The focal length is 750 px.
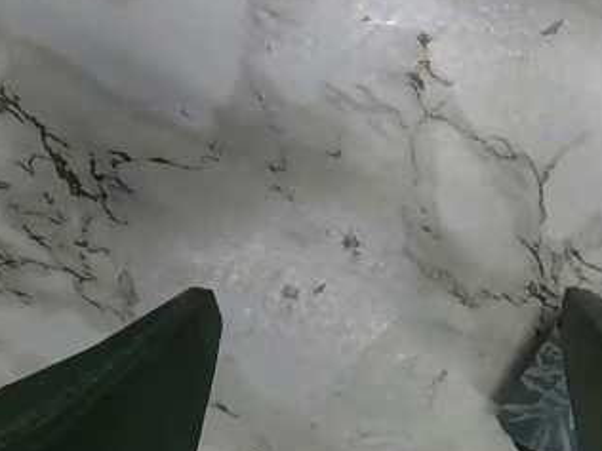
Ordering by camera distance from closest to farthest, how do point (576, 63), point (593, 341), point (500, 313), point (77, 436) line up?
point (77, 436) < point (593, 341) < point (576, 63) < point (500, 313)

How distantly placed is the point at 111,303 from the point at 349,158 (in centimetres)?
6.5

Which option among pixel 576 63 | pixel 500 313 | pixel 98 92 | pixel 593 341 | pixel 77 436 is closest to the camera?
pixel 77 436

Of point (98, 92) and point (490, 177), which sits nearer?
point (98, 92)

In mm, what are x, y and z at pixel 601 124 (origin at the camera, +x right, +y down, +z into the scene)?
(83, -28, 198)

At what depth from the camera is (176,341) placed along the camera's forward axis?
0.419 feet

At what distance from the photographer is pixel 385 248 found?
195 millimetres

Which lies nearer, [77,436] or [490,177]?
[77,436]

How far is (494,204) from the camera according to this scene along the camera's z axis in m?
0.20

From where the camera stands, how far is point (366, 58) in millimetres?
176

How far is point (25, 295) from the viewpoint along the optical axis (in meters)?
0.18

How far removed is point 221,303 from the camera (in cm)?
18.9

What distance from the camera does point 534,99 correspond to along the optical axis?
19.0 centimetres

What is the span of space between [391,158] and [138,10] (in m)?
0.07

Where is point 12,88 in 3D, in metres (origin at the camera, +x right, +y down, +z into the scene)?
(-0.058, -0.028, 0.161)

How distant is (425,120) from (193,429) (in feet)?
0.30

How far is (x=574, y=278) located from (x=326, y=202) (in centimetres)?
8.2

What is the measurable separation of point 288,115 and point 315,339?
6.1 cm

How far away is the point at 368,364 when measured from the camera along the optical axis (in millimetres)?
206

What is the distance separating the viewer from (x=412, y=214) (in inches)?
7.61

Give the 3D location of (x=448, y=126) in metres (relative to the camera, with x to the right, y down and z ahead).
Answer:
(0.038, -0.025, 0.187)

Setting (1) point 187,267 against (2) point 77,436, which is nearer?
(2) point 77,436

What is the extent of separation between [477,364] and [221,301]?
0.08 metres
